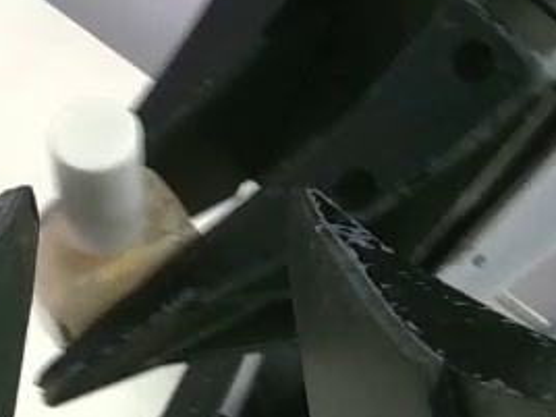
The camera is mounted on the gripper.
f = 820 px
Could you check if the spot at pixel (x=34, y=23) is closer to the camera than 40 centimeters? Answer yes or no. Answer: no
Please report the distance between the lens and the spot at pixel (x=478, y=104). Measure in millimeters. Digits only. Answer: 144
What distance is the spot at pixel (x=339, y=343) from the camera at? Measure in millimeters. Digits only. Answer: 107
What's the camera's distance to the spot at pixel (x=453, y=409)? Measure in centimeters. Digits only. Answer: 6.8
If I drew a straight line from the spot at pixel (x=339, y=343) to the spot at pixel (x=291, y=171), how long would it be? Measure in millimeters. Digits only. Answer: 63
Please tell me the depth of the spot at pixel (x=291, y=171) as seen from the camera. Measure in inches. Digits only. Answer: 6.5
